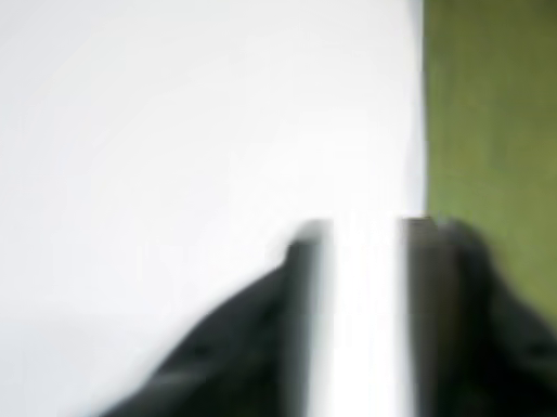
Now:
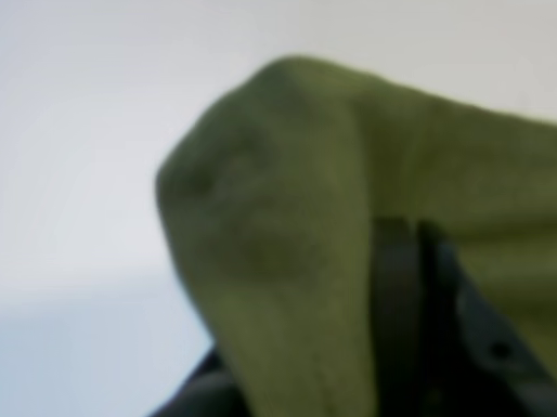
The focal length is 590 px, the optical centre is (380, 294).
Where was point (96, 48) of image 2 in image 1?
out of view
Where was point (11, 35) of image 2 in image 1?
out of view
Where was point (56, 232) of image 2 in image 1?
out of view
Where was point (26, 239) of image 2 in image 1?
out of view
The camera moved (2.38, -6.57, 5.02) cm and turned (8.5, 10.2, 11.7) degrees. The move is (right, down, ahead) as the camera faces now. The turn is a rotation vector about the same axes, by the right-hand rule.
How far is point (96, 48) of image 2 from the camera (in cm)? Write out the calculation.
In image 1: out of view, so can't triangulate
Depth by eye ≈ 20.7 cm
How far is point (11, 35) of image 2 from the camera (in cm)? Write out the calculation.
In image 1: out of view, so can't triangulate
Depth by eye ≈ 20.8 cm
